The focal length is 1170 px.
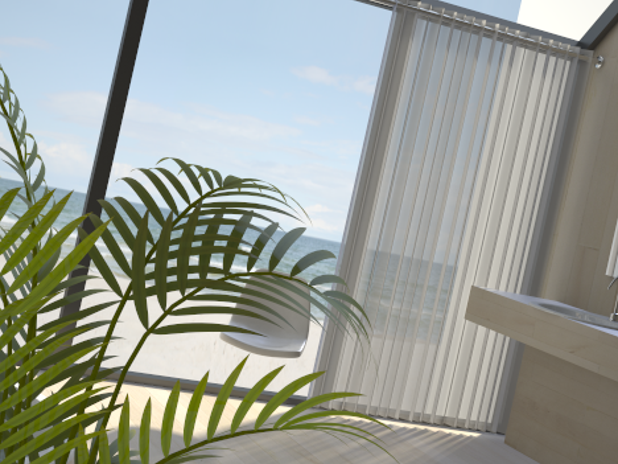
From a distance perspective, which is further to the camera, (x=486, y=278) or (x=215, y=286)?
(x=486, y=278)

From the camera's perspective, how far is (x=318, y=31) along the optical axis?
632 inches

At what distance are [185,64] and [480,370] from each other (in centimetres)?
1033

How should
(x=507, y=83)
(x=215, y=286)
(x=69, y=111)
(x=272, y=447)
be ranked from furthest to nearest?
1. (x=69, y=111)
2. (x=507, y=83)
3. (x=272, y=447)
4. (x=215, y=286)

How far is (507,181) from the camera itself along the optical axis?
6.11m

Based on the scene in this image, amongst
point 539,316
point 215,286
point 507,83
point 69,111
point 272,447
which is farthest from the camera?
point 69,111

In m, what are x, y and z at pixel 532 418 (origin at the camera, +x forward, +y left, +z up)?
(6.07, -1.12, -0.93)

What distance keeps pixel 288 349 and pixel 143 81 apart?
11039 mm

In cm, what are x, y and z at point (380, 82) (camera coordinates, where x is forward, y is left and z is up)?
(578, -36, 74)

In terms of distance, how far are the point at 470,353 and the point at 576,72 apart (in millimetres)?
1584

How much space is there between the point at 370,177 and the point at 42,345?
4.12m

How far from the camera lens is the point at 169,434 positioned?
66.3 inches

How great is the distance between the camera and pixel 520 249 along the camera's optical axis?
622cm

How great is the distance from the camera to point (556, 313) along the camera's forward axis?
5.38 meters

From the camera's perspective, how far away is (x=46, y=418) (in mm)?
1538

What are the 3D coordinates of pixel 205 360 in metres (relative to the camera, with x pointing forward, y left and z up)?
(16.22, 1.43, -1.75)

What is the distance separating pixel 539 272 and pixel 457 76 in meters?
1.16

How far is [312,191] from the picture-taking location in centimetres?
1622

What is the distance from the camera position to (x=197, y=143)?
15.9 metres

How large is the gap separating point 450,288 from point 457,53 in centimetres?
120

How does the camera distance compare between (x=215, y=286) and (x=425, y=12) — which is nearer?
(x=215, y=286)

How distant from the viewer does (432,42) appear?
584 centimetres

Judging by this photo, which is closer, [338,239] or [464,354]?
[464,354]
